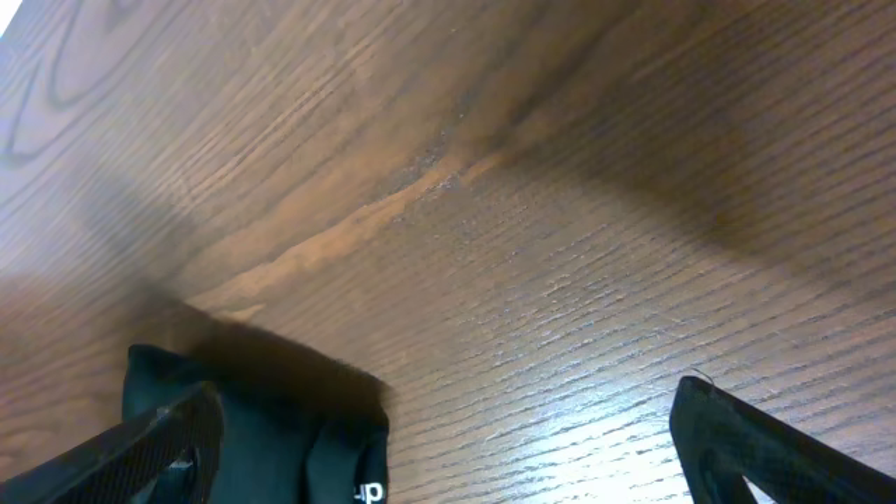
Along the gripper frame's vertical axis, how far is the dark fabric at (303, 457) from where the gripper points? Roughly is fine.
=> 11 cm down
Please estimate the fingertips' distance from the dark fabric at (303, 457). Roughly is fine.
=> 15 cm
